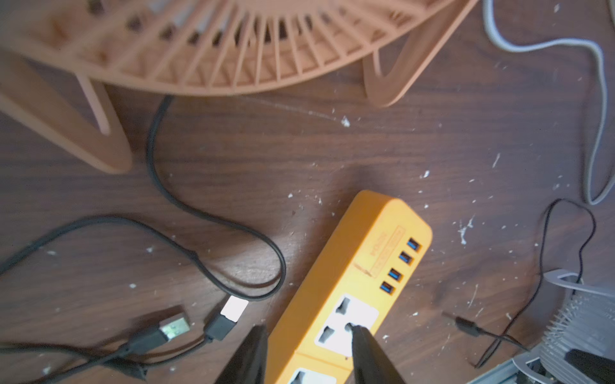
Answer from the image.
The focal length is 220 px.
Along the camera's viewing axis, the strip seen at (349,252) is 13.3 cm out.
The range from the camera to the spot at pixel (430,369) is 23.6 cm.
The spot at pixel (432,313) appears at a camera distance of 21.5 cm.
Measured in 3D, the distance from the strip seen at (349,252) to the spot at pixel (436,335) is 17.5 cm.
The spot at pixel (430,369) and the spot at pixel (181,323) sit about 25.9 cm from each other.
Seen from the camera, the spot at pixel (277,353) lies at a depth of 13.6 cm.
